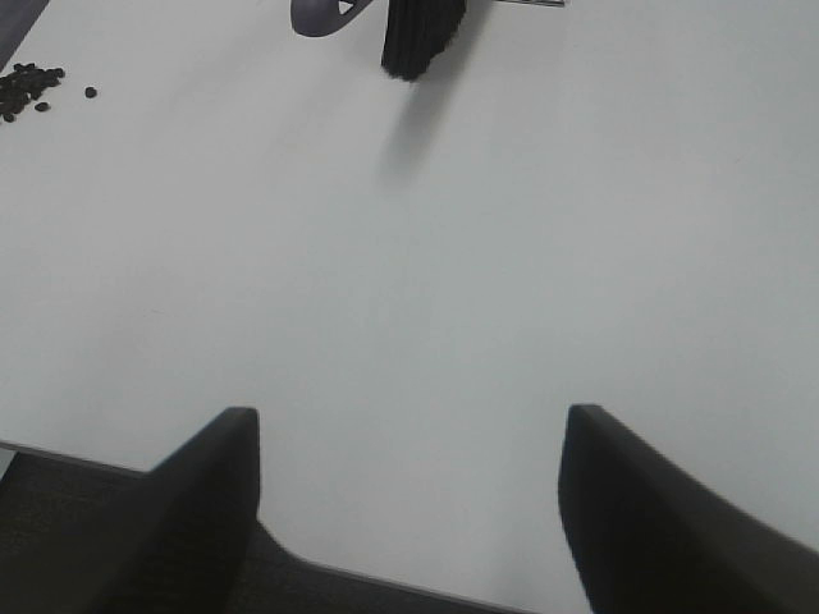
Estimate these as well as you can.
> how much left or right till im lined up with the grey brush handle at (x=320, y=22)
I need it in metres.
Looks like 0.044 metres left.
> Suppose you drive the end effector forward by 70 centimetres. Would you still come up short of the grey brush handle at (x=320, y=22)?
no
